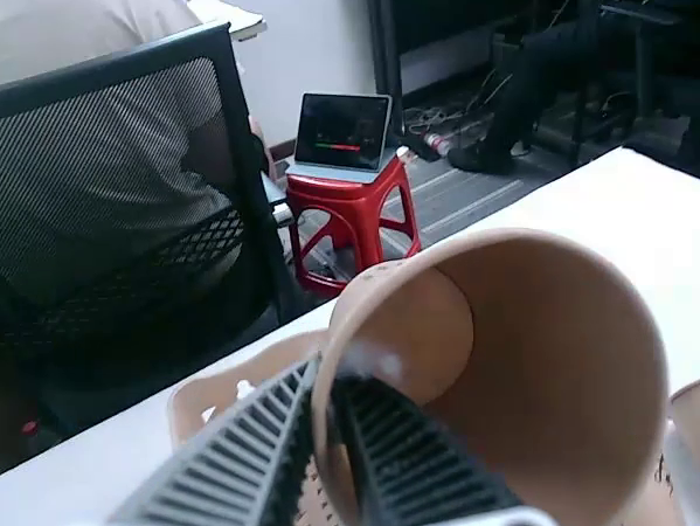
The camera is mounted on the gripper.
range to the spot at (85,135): 0.64 m
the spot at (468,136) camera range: 2.07 m
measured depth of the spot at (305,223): 1.61 m
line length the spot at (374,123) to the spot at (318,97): 0.17 m
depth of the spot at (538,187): 1.76 m
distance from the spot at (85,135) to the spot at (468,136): 1.66 m
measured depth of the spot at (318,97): 1.37 m
